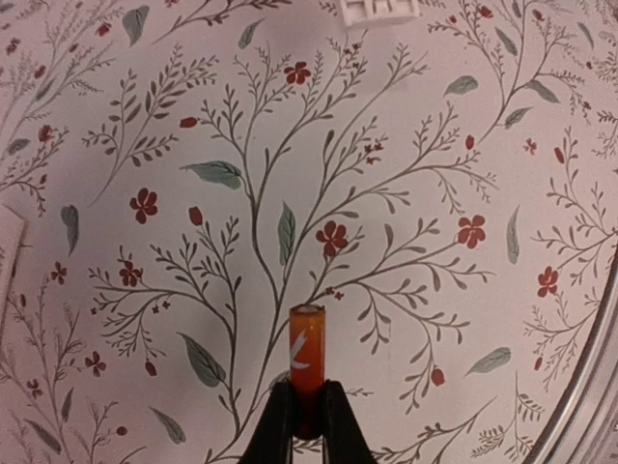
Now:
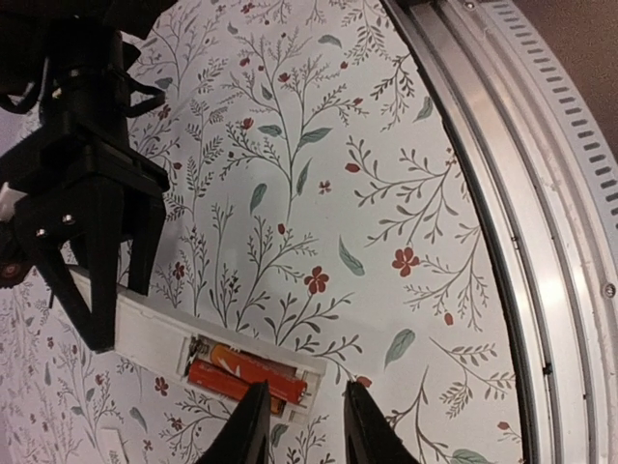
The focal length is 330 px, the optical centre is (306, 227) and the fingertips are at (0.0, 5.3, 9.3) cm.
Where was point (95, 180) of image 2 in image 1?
out of view
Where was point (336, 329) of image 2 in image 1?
[454, 300]
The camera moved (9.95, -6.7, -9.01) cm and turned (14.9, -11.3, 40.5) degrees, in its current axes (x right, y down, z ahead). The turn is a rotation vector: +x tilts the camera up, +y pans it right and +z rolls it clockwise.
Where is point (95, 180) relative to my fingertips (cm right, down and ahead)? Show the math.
In image 1: out of view, so can't triangulate
Depth by eye ~ 12.5 cm
Right of the camera ~ -9.4 cm
Down from the camera ~ -2.1 cm
Offset = (right, down, depth) - fingertips = (-9.4, -2.1, 12.5) - (0.0, 5.3, 9.3) = (-9.4, -7.4, 3.2) cm
Between the fingers? no
